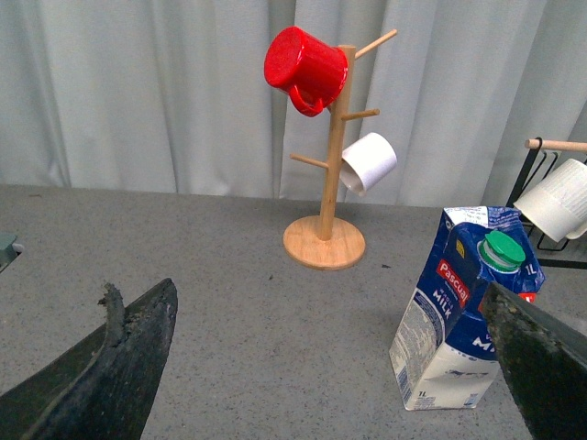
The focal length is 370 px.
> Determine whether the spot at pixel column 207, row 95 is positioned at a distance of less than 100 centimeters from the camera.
yes
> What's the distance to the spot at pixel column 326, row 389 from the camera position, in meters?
0.377 meters
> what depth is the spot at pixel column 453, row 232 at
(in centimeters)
28.7 centimeters
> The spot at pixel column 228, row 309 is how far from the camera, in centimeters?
45.8 centimeters
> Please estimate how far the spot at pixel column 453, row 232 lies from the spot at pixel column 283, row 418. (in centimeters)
23.3 centimeters
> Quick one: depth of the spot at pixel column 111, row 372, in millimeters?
69 millimeters
